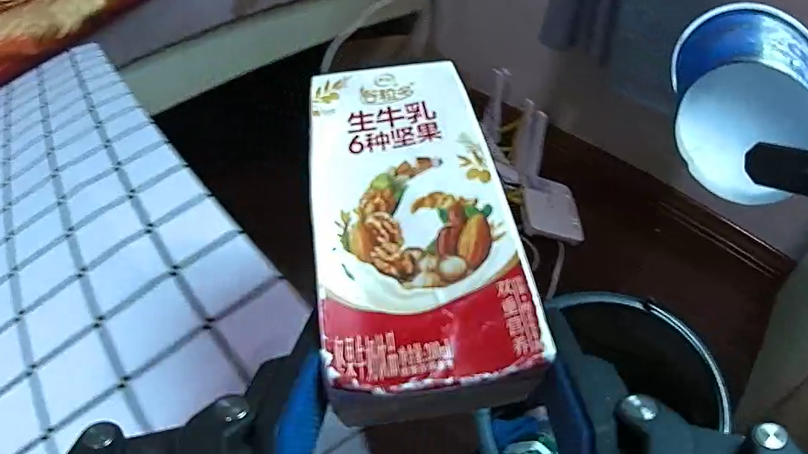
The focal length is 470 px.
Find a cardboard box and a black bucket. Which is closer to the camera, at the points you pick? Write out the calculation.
Cardboard box: pixel (431, 314), depth ≈ 10.2 cm
Black bucket: pixel (660, 359), depth ≈ 43.3 cm
Depths: 10.2 < 43.3
Answer: cardboard box
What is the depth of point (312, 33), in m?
0.80
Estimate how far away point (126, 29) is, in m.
0.52
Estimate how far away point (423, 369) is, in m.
0.09
